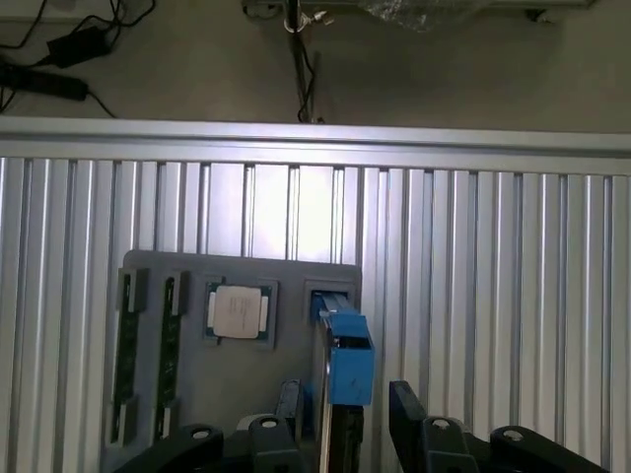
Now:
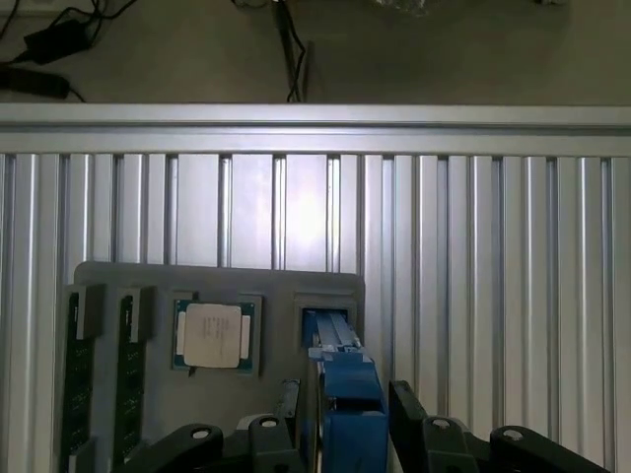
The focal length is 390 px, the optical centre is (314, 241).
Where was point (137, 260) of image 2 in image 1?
[175, 249]
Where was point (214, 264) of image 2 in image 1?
[238, 254]
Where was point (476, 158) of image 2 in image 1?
[457, 172]
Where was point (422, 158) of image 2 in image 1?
[411, 171]
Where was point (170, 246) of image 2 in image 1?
[201, 238]
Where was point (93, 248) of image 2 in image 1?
[138, 238]
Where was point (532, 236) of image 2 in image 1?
[501, 238]
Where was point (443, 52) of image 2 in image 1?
[443, 66]
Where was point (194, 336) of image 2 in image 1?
[222, 312]
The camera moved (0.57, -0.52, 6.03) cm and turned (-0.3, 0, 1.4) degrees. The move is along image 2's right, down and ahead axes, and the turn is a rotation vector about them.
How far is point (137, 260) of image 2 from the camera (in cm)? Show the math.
Same point in image 1: (175, 249)
Lens distortion: small
Without the rotation = (175, 249) rotated by (0.3, 0, -1.4) degrees = (175, 250)
Parallax in x = 175 - 137 = 38 px
Pixels from centre = 175 - 314 = -139 px
Depth = (focal length × move right - pixels from centre × move ahead) / parallax = (390 × 0.57 - (-139) × 6.03) / 38 = (222.3 - (-838.17)) / 38 = 1060.47 / 38 = 27.9 cm
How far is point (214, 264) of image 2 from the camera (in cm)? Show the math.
Same point in image 1: (238, 254)
Lens distortion: small
Without the rotation = (238, 254) rotated by (0.3, 0, -1.4) degrees = (238, 254)
Parallax in x = 238 - 214 = 24 px
Pixels from centre = 238 - 314 = -76 px
Depth = (focal length × move right - pixels from centre × move ahead) / parallax = (390 × 0.57 - (-76) × 6.03) / 24 = (222.3 - (-458.28)) / 24 = 680.58 / 24 = 28.4 cm
